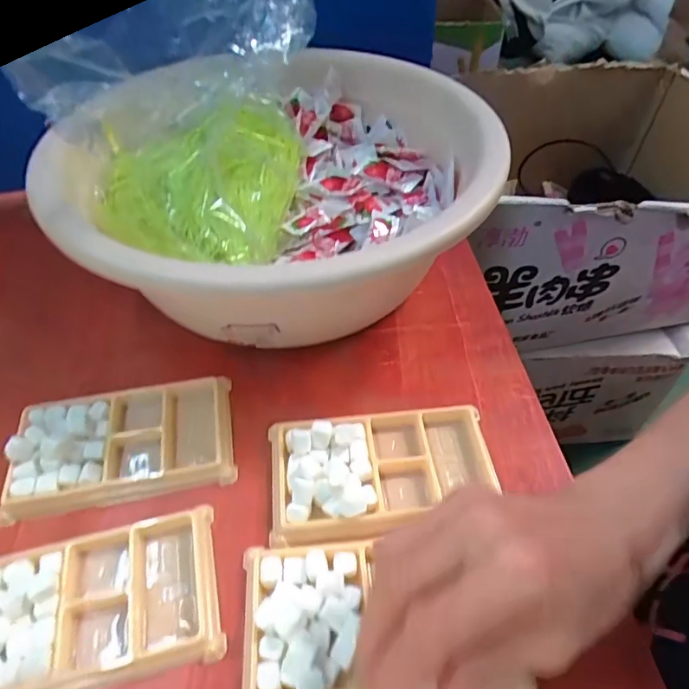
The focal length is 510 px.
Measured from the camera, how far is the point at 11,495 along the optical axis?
0.967ft

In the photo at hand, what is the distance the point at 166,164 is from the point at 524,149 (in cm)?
96.0

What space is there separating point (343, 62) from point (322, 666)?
0.482 metres

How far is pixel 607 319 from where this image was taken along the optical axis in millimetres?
858

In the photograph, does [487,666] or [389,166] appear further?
[389,166]

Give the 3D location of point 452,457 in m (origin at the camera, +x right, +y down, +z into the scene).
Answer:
(0.069, 0.073, 0.326)

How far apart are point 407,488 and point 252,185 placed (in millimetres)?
253

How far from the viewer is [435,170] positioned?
1.426ft

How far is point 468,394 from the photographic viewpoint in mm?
355

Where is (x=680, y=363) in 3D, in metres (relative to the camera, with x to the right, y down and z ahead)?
(0.597, 0.035, 0.901)

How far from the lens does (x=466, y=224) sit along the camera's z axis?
29.1cm

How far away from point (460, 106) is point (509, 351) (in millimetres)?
200

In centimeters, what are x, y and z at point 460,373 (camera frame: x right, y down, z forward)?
(8.4, 2.1, 36.7)

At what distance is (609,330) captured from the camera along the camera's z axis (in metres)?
0.891

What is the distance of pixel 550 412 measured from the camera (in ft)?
3.237

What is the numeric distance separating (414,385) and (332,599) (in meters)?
0.155

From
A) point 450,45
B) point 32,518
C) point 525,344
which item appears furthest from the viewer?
point 450,45

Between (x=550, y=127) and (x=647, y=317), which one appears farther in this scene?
(x=550, y=127)

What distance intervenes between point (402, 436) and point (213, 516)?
0.417 feet

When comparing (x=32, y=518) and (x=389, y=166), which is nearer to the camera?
(x=32, y=518)

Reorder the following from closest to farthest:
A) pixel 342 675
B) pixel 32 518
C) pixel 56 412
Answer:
pixel 342 675
pixel 32 518
pixel 56 412

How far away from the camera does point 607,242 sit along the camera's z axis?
27.15 inches

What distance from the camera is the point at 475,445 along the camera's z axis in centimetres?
32.9
